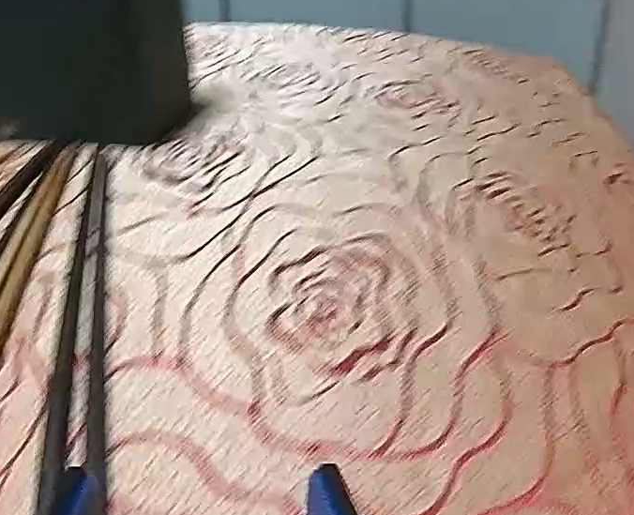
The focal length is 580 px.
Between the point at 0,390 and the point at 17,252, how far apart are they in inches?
3.06

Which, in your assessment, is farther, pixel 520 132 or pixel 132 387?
pixel 520 132

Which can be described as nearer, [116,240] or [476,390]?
[476,390]

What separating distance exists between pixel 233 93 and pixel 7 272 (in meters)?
0.221

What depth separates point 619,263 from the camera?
0.245m

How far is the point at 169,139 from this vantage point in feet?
1.061

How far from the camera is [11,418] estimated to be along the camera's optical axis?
157mm

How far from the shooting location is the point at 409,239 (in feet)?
0.807

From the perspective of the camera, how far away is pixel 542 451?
0.525ft

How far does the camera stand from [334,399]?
17.3cm

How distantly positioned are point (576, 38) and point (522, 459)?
1.059 m

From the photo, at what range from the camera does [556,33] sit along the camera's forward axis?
0.989 m

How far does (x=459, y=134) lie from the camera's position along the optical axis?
34.5 centimetres

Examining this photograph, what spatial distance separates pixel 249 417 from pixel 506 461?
79 millimetres

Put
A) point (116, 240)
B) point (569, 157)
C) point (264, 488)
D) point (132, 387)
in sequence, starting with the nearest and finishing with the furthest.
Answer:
1. point (264, 488)
2. point (132, 387)
3. point (116, 240)
4. point (569, 157)

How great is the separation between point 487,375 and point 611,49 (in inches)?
38.91

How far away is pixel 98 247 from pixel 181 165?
78mm

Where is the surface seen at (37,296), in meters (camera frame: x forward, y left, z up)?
(0.205, 0.108, -0.013)

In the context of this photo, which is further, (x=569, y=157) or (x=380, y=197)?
(x=569, y=157)

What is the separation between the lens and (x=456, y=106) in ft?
1.259

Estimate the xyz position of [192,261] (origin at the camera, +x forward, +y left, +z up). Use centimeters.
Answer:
(22.7, 4.9, -0.1)

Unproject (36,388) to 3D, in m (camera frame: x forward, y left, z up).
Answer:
(0.168, 0.090, -0.041)

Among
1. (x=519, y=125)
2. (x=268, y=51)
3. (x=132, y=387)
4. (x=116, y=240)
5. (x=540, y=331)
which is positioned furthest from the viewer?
(x=268, y=51)
